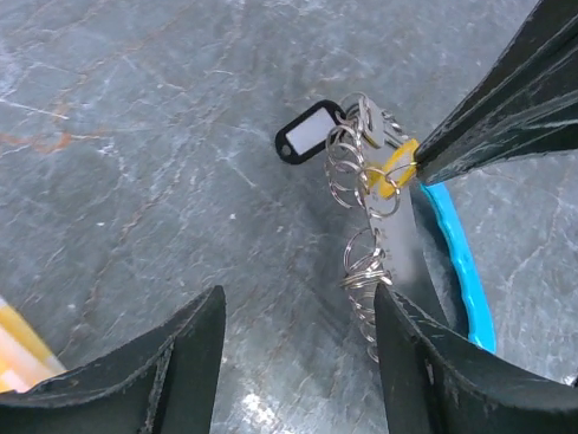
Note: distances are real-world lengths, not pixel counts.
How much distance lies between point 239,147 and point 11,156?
0.11 m

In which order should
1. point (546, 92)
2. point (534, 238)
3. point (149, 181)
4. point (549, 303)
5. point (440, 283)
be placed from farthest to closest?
point (534, 238) → point (549, 303) → point (440, 283) → point (149, 181) → point (546, 92)

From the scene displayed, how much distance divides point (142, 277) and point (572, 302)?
0.28 metres

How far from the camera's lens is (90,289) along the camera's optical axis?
7.83 inches

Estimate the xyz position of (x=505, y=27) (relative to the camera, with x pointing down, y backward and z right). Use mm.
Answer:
(-174, -425, 199)

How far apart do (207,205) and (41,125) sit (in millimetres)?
84

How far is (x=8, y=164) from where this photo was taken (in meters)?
0.21

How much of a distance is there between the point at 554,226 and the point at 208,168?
0.852ft

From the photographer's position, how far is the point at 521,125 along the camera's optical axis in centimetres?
14.6

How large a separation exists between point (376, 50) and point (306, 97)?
0.08 metres

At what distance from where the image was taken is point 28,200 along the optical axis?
0.672 feet

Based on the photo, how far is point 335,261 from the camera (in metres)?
0.25

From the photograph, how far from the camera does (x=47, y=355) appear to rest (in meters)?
0.18

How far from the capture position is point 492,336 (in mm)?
260

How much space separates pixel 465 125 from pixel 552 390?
0.343 feet

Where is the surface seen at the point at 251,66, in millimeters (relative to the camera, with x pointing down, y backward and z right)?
(-91, -286, -23)

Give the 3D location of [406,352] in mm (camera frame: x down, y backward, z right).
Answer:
(30, -101, 26)

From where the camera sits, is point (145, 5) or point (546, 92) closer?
point (546, 92)

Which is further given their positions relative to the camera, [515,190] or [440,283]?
[515,190]

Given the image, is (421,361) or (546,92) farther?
(546,92)

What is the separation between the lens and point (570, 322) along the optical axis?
303 millimetres

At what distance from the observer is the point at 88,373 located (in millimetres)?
80

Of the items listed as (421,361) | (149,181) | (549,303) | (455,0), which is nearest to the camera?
(421,361)
